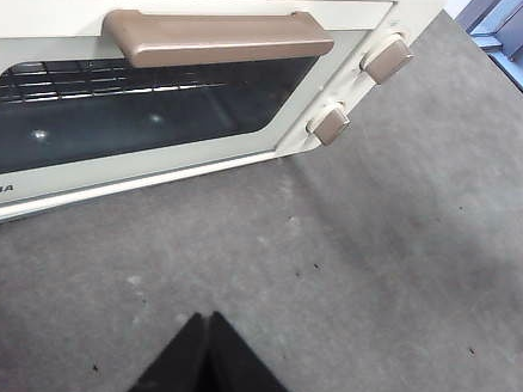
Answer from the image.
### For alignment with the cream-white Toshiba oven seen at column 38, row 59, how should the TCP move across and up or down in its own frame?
Left by 7.9 centimeters, up by 4.3 centimeters.

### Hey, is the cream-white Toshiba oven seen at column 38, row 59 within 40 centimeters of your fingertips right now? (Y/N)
Y.

